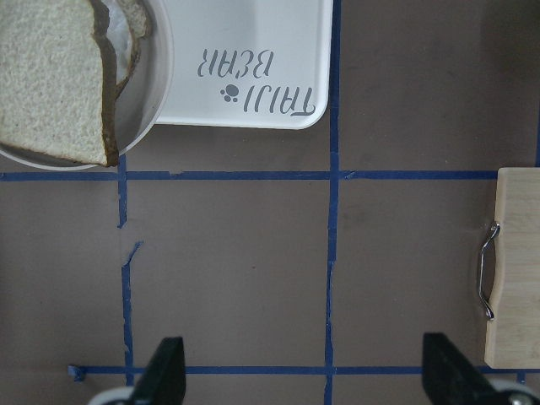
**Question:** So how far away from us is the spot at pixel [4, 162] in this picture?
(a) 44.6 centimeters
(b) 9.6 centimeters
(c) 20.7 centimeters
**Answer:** (a)

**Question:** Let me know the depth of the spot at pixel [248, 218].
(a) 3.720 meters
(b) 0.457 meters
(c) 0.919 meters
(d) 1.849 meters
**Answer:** (b)

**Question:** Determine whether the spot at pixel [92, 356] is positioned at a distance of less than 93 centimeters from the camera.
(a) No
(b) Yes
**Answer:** (b)

